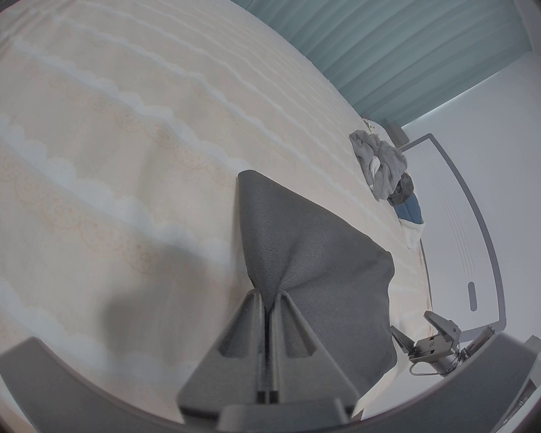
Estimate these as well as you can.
I'd like the distance from the camera to the point at <156, 214>.
1) 9 centimeters
2) 18 centimeters
1)

Can you measure the point at <198, 222> to the point at <362, 133>?
1) 34 centimeters
2) 55 centimeters
2)

Find the distance between the point at <165, 264> and the camera.
1) 13 centimeters
2) 8 centimeters
3) 5 centimeters
4) 19 centimeters
2)

Which one is more in the foreground, the point at <362, 133> or the point at <241, 77>?
1) the point at <241, 77>
2) the point at <362, 133>
1)

Depth to the point at <198, 222>, please.
1) 6 centimeters
2) 4 centimeters
3) 10 centimeters
3)

How far away from the viewer does the point at <300, 74> sit?
1) 75 centimeters
2) 41 centimeters
2)

